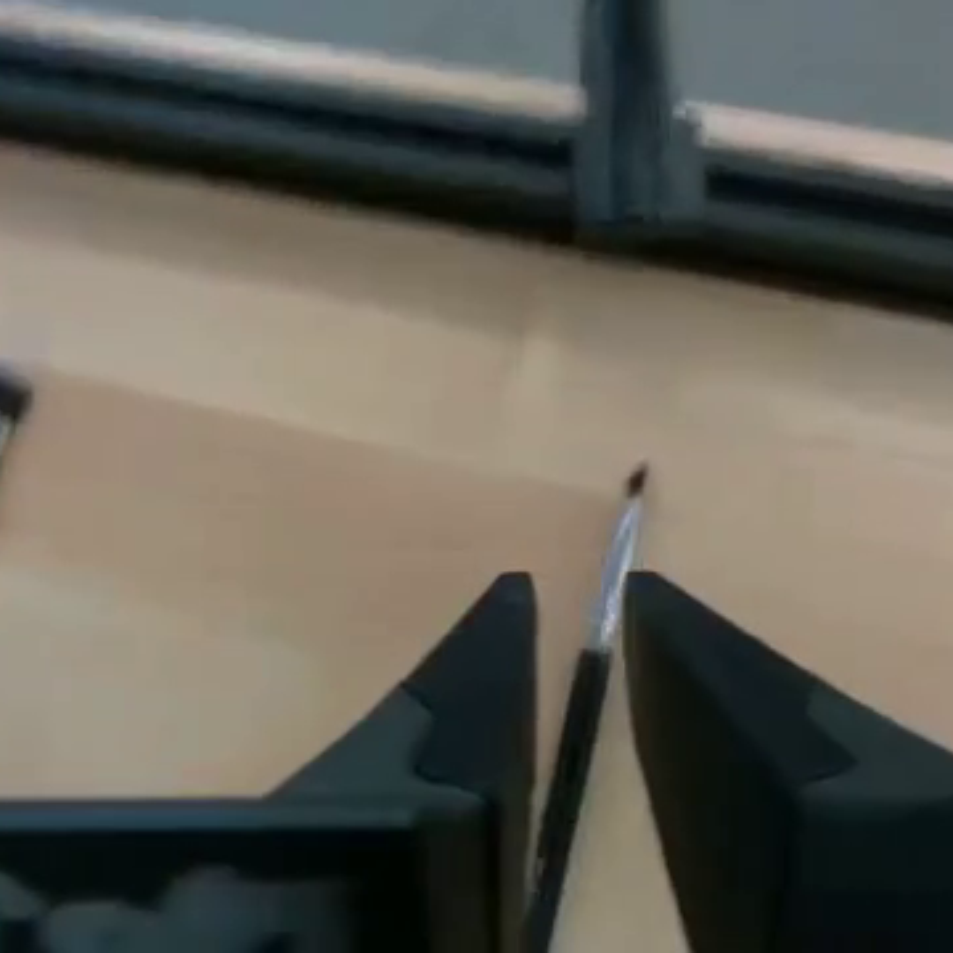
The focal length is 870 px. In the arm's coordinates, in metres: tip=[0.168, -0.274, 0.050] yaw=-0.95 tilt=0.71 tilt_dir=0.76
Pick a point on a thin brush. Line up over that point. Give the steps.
Thin brush: pixel (594, 636)
Spot straight below the gripper: (603, 666)
Gap right in the image ≈ -0.001 m
Gap up in the image ≈ 0.006 m
Image right, in the arm's axes = (cos(yaw), sin(yaw)) = (cos(-0.95), sin(-0.95)) = (0.582, -0.813)
Image up, in the arm's axes = (-sin(yaw), cos(yaw)) = (0.813, 0.582)
Move = gap right × image right + gap up × image up = -0.001 × (0.582, -0.813) + 0.006 × (0.813, 0.582) = (0.004, 0.004) m
Goal = tip + move = (0.168, -0.274) + (0.004, 0.004) = (0.172, -0.270) m
Distance to move = √(0.004² + 0.004²) = 0.006 m
Already lined up (within 0.02 m)? 0.006 < 0.02, so yes
